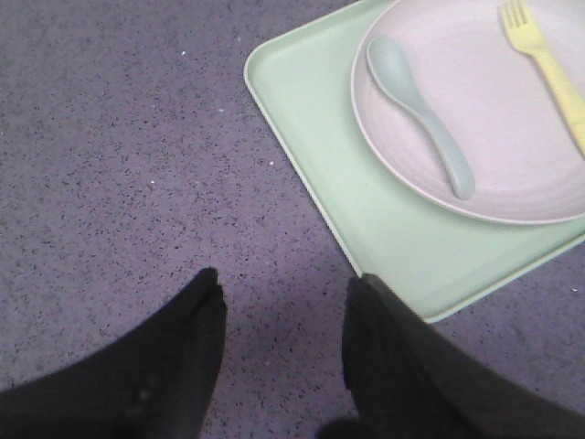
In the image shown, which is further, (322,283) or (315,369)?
(322,283)

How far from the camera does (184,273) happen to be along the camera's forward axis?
0.318 m

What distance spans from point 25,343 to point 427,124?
0.321 metres

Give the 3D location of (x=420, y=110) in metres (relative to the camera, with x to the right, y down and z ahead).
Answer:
(0.098, -0.069, 0.347)

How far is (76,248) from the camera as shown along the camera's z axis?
332 millimetres

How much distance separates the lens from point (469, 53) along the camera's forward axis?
0.381m

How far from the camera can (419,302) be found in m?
0.297

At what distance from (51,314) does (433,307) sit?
10.20 inches

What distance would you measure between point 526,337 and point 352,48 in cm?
26.3

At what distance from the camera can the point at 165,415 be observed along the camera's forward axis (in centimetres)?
7.4

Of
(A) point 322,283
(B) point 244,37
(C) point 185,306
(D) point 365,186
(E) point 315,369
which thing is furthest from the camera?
(B) point 244,37

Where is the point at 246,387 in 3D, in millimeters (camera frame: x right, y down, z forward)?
(-29, 118, 283)

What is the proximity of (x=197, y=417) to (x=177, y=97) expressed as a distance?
0.331 metres

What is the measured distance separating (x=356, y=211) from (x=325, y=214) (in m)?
0.026

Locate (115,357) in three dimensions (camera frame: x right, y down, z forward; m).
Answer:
(-0.030, 0.026, 0.075)

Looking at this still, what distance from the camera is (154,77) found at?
1.308ft

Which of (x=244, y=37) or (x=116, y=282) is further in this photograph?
(x=244, y=37)

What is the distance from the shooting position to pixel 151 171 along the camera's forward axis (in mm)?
357

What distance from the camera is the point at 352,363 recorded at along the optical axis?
0.114 metres

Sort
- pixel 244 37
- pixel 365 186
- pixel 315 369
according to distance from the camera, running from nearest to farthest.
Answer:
pixel 315 369 → pixel 365 186 → pixel 244 37

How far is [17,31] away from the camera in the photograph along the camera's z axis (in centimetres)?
43.3

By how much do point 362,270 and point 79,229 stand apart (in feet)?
0.694

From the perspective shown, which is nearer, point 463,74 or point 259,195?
point 259,195
